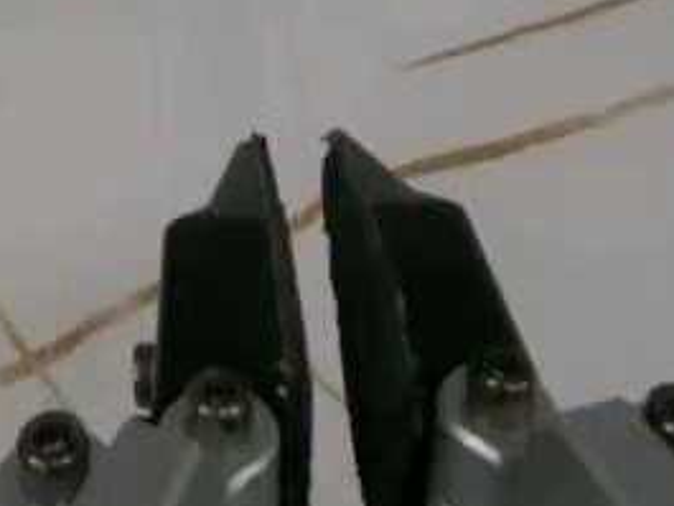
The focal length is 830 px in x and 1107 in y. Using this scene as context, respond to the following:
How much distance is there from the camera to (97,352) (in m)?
0.181

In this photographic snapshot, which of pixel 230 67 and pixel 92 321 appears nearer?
pixel 92 321

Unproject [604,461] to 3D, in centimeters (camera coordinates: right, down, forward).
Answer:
(2.4, 1.4, 8.1)

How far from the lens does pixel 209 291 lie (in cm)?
10.3

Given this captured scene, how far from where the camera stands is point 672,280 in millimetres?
186

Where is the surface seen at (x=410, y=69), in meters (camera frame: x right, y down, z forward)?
(0.019, -0.037, 0.223)

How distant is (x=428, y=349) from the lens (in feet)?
0.327

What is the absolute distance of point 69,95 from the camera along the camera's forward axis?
225 millimetres

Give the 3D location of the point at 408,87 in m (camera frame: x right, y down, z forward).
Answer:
(0.018, -0.033, 0.219)

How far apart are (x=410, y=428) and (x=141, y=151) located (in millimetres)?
135

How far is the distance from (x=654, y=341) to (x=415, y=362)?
9.7 centimetres

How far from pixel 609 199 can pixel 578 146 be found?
1.4 cm

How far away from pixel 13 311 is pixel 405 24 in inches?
4.77

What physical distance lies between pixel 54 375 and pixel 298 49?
97 mm

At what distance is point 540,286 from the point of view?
187 millimetres

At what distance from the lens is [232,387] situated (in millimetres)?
93

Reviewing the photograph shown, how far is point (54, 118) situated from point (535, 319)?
132 mm

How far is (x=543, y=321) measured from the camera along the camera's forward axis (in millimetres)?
182

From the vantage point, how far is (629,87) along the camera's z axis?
21.6 cm
